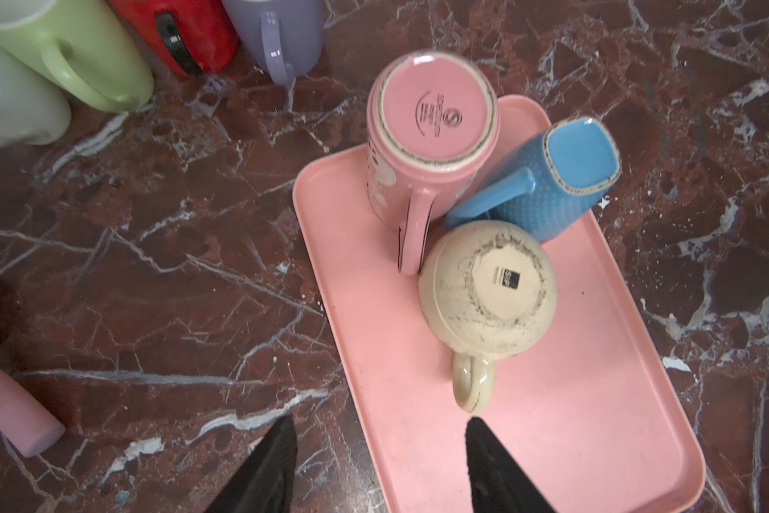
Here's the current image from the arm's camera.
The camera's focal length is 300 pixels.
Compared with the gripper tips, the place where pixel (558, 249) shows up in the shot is higher.
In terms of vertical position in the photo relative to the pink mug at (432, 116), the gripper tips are further down.
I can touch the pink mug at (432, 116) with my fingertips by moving 3.3 centimetres right, 8.1 centimetres up and 14.8 centimetres forward.
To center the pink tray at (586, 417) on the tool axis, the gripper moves 18.5 centimetres right and 14.9 centimetres down.
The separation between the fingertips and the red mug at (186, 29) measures 33.6 centimetres.
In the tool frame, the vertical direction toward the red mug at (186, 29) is up.
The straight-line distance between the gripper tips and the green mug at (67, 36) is 33.7 centimetres.
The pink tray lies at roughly 27.1 centimetres from the camera.
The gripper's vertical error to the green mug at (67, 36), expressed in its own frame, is 12.9 centimetres up.
